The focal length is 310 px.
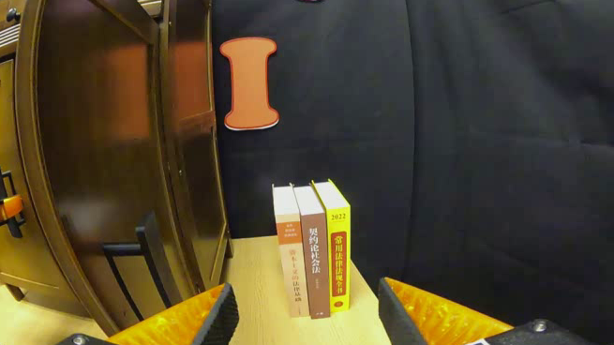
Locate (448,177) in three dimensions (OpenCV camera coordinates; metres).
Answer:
(0.468, 0.027, 0.919)

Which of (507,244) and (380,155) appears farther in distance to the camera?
(380,155)

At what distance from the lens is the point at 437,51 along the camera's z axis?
2.862ft

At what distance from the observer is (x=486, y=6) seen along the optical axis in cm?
63.5

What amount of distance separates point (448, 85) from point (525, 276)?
2.315ft

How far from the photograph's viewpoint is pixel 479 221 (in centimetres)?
80.5

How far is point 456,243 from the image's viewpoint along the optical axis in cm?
90.2

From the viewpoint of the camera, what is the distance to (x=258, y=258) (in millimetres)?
843

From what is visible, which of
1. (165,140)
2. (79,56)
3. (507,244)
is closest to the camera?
(79,56)

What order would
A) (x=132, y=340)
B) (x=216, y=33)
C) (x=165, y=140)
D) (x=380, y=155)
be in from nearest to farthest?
(x=132, y=340)
(x=165, y=140)
(x=216, y=33)
(x=380, y=155)

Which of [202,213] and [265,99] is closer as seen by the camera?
[202,213]

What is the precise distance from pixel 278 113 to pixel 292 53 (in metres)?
0.226

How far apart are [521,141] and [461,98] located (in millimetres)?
264

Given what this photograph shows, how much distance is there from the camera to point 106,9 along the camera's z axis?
0.169 m

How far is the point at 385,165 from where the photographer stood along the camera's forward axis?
3.359 ft

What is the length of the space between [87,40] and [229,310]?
0.726 feet

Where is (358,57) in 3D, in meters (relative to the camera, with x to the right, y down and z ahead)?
(0.176, -0.434, 0.930)

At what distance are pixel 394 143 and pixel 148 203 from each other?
34.04 inches

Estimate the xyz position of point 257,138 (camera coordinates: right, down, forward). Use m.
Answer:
(-0.157, -0.121, 0.935)

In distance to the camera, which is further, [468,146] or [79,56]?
[468,146]

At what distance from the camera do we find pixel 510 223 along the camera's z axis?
0.691 meters

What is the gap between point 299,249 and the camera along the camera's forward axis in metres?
0.507

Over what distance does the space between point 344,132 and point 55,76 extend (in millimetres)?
905
